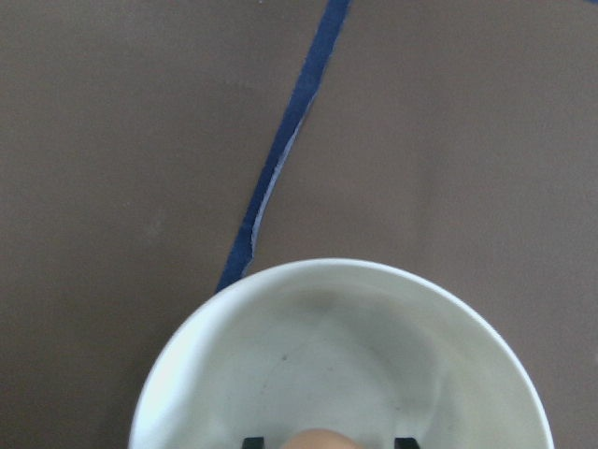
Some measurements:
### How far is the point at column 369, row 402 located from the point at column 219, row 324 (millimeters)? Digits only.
65

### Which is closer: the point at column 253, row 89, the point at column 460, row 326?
point at column 460, row 326

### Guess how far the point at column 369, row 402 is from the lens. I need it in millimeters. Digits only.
168

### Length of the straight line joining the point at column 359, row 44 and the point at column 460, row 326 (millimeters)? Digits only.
122

